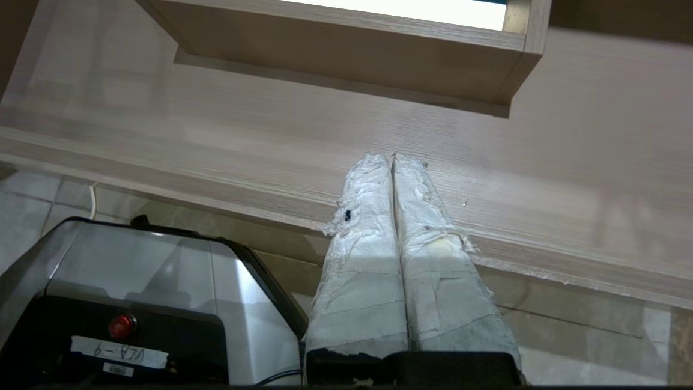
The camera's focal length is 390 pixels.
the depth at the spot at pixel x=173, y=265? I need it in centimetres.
It's 48.6cm away.

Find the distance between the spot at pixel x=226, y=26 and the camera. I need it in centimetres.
The camera is 43.1cm from the spot at pixel x=226, y=26.

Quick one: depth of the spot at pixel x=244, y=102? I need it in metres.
0.507m.

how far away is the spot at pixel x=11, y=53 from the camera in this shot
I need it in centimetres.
Estimated at 54.7cm.

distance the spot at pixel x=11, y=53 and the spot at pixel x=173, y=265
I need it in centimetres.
Somewhere around 38.1cm.

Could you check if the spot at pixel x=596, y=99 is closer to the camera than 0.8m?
Yes.

